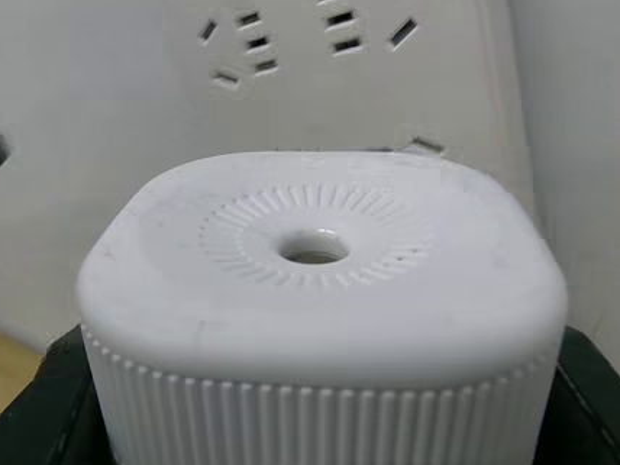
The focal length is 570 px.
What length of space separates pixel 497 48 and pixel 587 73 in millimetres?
28

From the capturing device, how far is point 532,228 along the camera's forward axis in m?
0.078

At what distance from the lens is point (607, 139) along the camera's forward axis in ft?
0.489

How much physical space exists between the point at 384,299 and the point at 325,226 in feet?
0.066

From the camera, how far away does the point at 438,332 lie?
0.185ft

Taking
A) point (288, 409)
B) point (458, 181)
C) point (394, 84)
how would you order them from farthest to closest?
point (394, 84) → point (458, 181) → point (288, 409)

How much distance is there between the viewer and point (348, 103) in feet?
0.480

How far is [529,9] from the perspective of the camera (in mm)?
142

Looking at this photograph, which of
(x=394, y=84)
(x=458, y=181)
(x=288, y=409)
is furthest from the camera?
(x=394, y=84)

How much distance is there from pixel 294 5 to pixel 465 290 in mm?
101

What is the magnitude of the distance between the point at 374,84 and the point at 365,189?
6.2cm

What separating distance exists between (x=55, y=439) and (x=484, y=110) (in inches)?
4.49

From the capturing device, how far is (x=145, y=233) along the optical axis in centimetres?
7.2

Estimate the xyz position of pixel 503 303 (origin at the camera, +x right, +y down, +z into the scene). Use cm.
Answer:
(2.0, 0.7, 6.0)

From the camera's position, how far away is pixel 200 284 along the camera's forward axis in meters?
0.061

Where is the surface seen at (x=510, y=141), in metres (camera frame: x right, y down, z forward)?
(0.048, -0.021, 0.141)

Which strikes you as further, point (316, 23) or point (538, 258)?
point (316, 23)

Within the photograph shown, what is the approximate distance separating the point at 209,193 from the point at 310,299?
3.3cm

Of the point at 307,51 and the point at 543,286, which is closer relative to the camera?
the point at 543,286

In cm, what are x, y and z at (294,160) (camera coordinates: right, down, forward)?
(-0.3, -1.2, 9.6)

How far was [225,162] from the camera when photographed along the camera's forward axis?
0.314 ft

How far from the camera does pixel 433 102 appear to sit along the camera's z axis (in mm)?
138

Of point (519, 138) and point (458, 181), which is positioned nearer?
point (458, 181)
